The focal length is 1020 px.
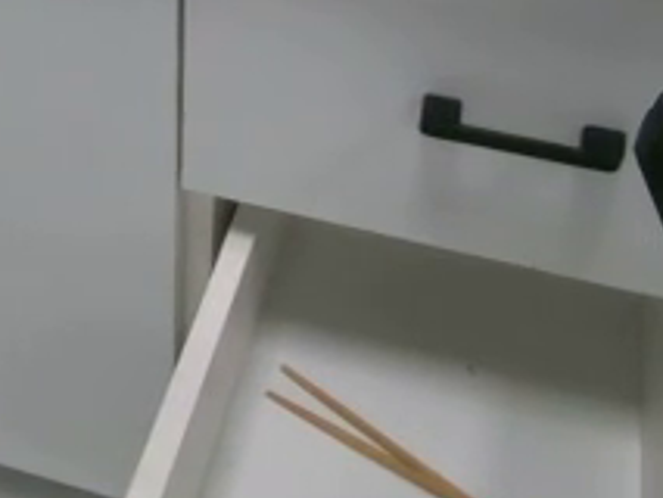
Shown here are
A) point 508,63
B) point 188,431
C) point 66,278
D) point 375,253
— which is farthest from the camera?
point 375,253

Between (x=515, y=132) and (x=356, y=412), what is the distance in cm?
27.3

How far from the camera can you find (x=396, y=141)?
1.881 ft

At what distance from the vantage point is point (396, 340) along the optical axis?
0.790 meters

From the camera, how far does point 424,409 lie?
0.757 m

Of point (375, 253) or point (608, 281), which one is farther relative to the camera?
point (375, 253)

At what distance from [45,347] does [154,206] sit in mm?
201

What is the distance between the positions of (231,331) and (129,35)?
21.1cm

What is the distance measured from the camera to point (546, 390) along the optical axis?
0.779 m

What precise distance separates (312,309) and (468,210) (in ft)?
0.743

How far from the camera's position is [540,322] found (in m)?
0.817

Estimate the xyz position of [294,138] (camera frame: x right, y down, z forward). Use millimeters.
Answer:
(-23, -63, 586)

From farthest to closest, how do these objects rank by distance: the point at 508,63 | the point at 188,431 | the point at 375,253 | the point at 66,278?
the point at 375,253 → the point at 66,278 → the point at 188,431 → the point at 508,63

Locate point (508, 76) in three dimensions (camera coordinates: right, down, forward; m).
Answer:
(0.087, -0.087, 0.531)

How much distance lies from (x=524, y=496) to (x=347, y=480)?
120 millimetres

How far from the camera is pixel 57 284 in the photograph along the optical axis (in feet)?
2.361

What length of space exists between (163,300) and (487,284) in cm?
26.7

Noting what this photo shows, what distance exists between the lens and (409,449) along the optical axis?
73.5cm

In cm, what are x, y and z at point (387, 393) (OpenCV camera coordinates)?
(3.8, 10.4, 76.0)

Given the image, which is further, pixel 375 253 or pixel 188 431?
pixel 375 253

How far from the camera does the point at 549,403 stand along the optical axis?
0.774 meters

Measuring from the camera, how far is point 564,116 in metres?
0.544

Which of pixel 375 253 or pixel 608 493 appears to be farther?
pixel 375 253
